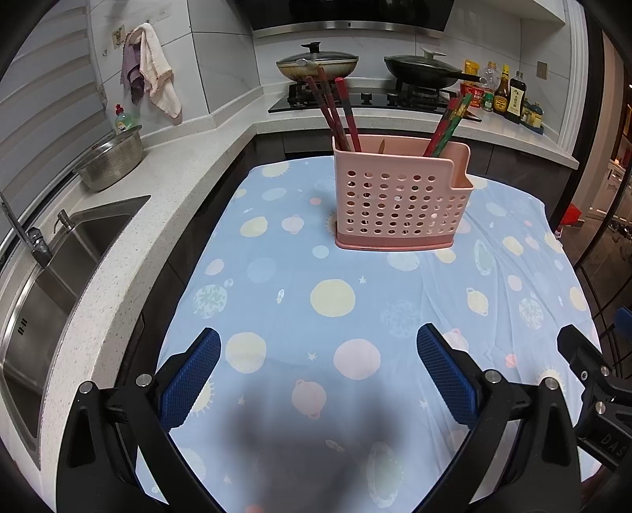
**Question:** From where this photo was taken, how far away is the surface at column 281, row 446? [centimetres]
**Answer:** 17.7 cm

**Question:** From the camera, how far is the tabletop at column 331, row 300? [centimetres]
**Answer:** 28.7 cm

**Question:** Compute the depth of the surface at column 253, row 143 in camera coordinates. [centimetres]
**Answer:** 67.6 cm

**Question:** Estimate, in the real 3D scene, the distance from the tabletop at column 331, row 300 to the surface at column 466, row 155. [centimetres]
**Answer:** 26.8 cm

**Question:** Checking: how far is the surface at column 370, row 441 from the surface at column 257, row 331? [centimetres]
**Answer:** 17.3 cm

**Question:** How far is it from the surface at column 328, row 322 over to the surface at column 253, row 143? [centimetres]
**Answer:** 62.1 cm

